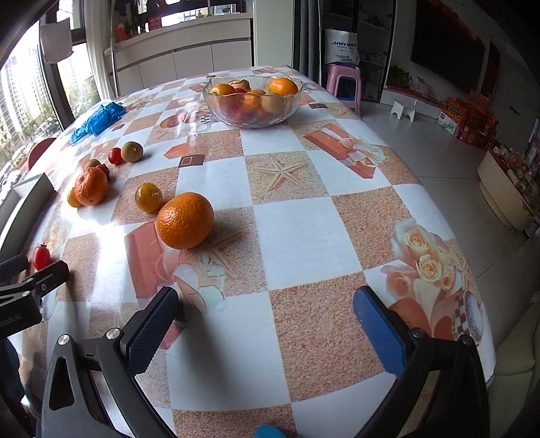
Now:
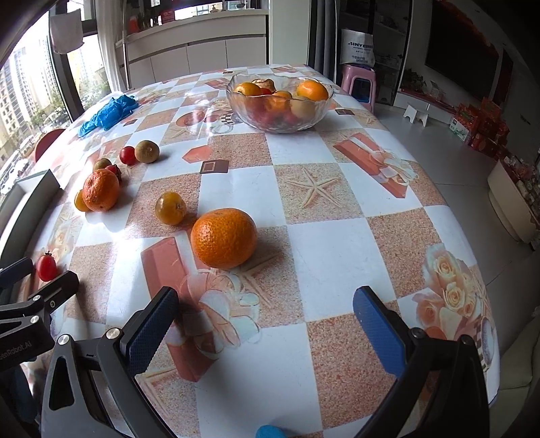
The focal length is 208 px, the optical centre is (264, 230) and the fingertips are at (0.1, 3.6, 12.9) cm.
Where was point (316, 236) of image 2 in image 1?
[280, 213]
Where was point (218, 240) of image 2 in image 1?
[177, 221]
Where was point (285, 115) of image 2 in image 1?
[255, 111]
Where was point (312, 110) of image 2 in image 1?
[280, 104]
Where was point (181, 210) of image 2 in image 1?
[156, 197]
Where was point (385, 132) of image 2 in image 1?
[358, 121]
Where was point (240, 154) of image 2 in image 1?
[215, 148]
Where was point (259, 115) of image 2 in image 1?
[232, 112]
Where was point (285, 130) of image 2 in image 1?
[257, 125]
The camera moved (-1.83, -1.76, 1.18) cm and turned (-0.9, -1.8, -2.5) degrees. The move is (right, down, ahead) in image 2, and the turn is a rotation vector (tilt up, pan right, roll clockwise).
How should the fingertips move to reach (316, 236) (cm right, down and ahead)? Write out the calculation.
Match in image 1: (280, 213)
Lens distortion: small
Corrected for the turn = (280, 213) rotated by (0.9, 1.8, 2.5) degrees = (287, 211)
Disparity in x = 287 − 316 = -29 px
Pixels from centre = 287 − 264 = 23 px
Depth = (focal length × move right − pixels from centre × move ahead) / disparity = (208 × (-1.83) − 23 × 1.18) / (-29) = (-380.64 − 27.14) / (-29) = -407.78 / (-29) = 14.1 cm
Right of the camera = (x − centre x) × depth / focal length = (316 − 264) × 14.1 / 208 = 3.5 cm
Down from the camera = (y − centre y) × depth / focal length = (236 − 230) × 14.1 / 208 = 0.4 cm
From the fingertips = (right, down, depth) − fingertips = (3.5, 0.4, 14.1) − (0.1, 3.6, 12.9) = (3.4, -3.2, 1.2) cm
Between the fingers? no
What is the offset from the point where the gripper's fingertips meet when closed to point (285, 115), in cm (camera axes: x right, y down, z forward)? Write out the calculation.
Match in image 1: (255, 111)
Lens distortion: too large to triangulate
Depth ≈ 18.1 cm
Right of the camera ≈ 2.0 cm
Down from the camera ≈ -11.2 cm
From the fingertips = (right, down, depth) − fingertips = (2.0, -11.2, 18.1) − (0.1, 3.6, 12.9) = (1.9, -14.8, 5.2) cm
Between the fingers? no
